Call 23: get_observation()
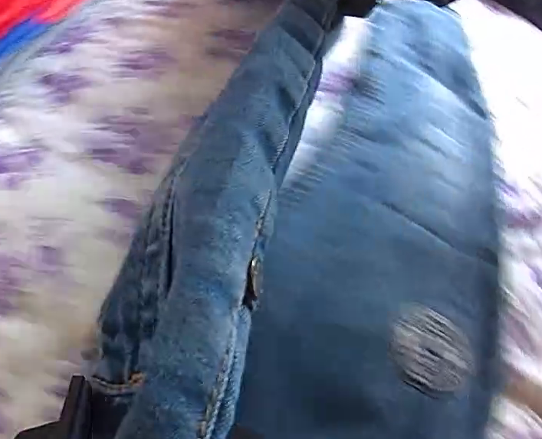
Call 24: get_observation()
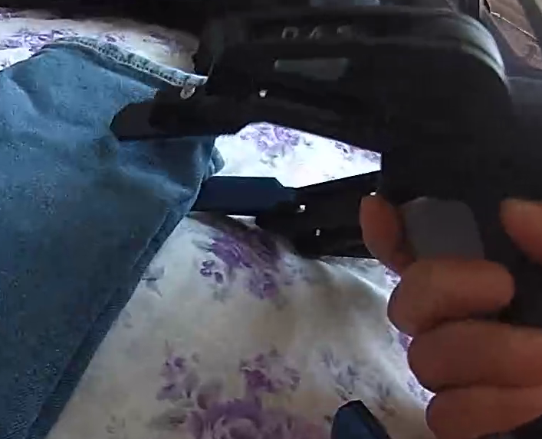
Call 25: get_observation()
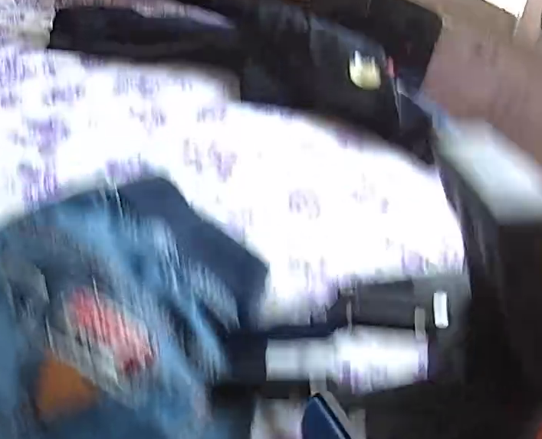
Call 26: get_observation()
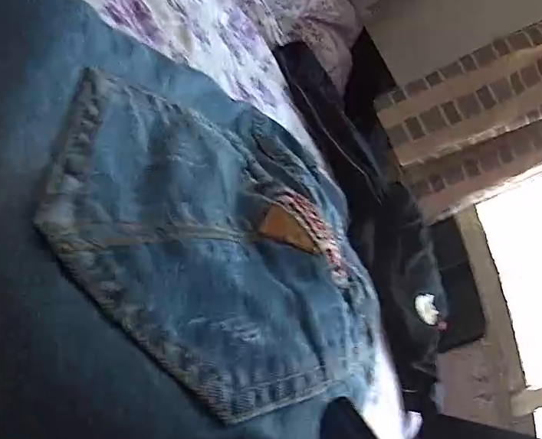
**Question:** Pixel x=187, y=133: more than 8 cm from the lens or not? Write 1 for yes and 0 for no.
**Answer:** 1

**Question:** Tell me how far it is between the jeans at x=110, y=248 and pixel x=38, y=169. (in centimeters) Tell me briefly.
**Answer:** Estimated: 2.5 cm.

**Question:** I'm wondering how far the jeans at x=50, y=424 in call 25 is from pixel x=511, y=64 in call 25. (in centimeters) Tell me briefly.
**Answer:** About 102.2 cm.

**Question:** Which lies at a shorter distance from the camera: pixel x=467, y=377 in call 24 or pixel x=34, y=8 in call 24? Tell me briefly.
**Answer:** Pixel x=467, y=377 in call 24 is nearer.

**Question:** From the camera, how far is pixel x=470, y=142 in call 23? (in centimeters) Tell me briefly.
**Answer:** About 38.7 cm.

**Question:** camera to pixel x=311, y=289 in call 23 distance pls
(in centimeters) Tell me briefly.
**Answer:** It's about 26.4 cm away.

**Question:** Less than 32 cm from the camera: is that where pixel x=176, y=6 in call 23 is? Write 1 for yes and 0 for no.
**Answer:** 0

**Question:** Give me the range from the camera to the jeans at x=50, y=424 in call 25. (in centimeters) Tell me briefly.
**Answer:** 14.1 cm or so.

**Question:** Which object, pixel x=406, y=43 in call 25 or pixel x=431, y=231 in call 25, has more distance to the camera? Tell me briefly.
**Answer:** Pixel x=406, y=43 in call 25.

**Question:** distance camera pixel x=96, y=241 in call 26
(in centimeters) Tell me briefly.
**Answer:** Estimated at 9.9 cm.

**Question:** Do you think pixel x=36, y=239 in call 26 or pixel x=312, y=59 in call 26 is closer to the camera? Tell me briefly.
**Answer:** Pixel x=36, y=239 in call 26, it seems.

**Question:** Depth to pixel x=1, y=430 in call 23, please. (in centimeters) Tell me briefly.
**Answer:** Looks like 19.1 cm.

